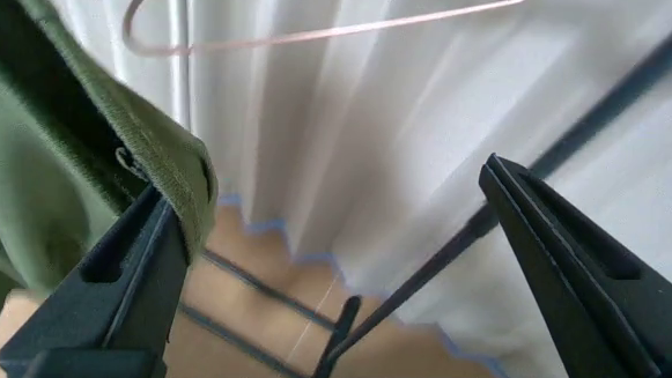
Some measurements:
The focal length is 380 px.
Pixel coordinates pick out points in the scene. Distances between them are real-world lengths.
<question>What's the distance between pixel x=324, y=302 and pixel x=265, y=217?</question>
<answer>It comes to 11.7 inches.</answer>
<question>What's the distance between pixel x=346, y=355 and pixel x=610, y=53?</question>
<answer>It comes to 34.5 inches.</answer>
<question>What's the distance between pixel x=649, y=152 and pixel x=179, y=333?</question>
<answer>It comes to 40.7 inches.</answer>
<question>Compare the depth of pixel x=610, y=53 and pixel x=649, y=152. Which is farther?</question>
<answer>That would be pixel x=649, y=152.</answer>
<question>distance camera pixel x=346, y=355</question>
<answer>It's roughly 39.7 inches from the lens.</answer>
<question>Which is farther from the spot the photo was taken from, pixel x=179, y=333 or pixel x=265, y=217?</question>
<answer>Farther: pixel x=265, y=217</answer>
